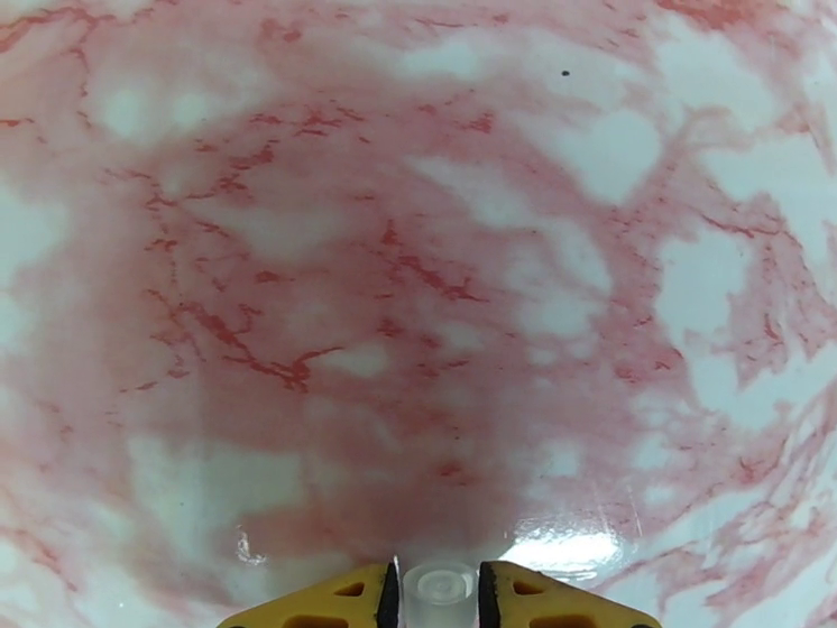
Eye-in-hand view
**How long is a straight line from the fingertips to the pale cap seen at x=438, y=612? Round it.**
About 1 cm.

